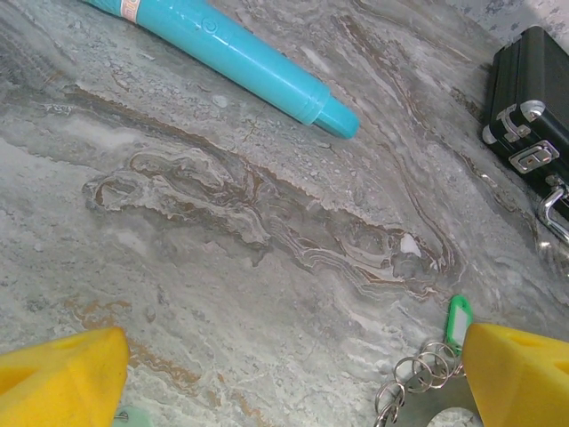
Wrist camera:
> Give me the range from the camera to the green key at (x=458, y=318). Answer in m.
0.267 m
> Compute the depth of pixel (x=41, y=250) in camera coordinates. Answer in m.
0.159 m
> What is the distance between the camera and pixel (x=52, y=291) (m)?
0.155 m
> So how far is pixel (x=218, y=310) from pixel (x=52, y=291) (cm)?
7.7 cm
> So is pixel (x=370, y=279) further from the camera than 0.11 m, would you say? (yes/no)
yes
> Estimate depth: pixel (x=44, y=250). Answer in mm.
159 mm
